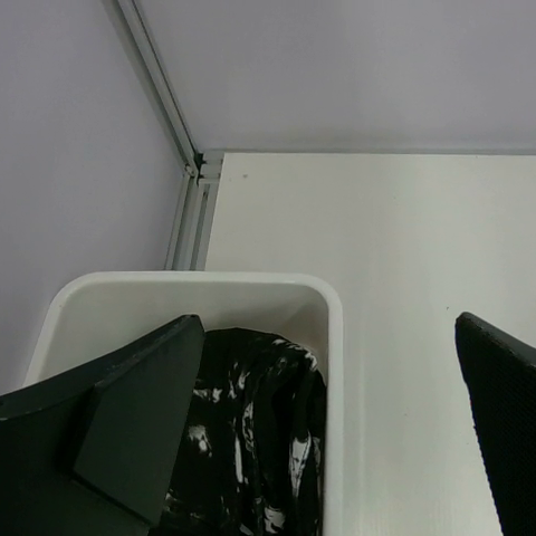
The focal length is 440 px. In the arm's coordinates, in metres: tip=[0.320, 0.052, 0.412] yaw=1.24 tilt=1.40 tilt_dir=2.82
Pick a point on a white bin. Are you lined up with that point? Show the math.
White bin: at (101, 312)
Going straight down, the gripper lands at: (335, 436)
Error right in the picture ≈ -0.238 m
Error up in the picture ≈ 0.124 m
Picture right, in the arm's axes = (cos(yaw), sin(yaw)) = (cos(1.24), sin(1.24)) = (0.325, 0.946)
Picture up, in the arm's axes = (-sin(yaw), cos(yaw)) = (-0.946, 0.325)
Move = error right · picture right + error up · picture up = -0.238 · (0.325, 0.946) + 0.124 · (-0.946, 0.325) = (-0.195, -0.185) m
New position = tip + move = (0.320, 0.052) + (-0.195, -0.185) = (0.125, -0.133) m
Distance to move = √((-0.195)² + (-0.185)²) = 0.269 m
Lined up (within 0.02 m)? 0.269 ≥ 0.02, so no
